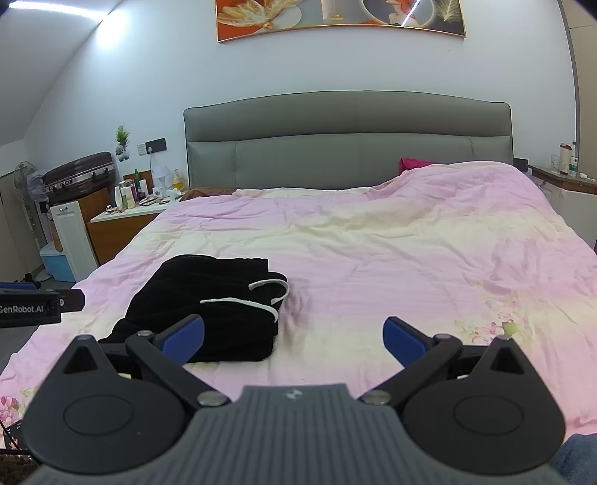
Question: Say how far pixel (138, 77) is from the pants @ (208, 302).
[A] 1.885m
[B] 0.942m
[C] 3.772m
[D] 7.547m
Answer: [A] 1.885m

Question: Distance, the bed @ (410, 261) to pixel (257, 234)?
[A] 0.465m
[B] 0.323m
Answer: [A] 0.465m

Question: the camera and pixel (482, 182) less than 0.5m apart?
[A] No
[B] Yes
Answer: [A] No

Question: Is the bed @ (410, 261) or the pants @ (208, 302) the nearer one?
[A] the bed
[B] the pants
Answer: [B] the pants

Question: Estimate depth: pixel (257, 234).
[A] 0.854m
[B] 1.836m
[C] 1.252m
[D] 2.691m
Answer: [A] 0.854m

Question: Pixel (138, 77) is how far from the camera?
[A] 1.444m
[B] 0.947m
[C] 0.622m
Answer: [A] 1.444m

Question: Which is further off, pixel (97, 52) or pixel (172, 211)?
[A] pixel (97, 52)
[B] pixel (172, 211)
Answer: [A] pixel (97, 52)

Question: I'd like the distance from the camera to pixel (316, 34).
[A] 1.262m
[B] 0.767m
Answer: [A] 1.262m

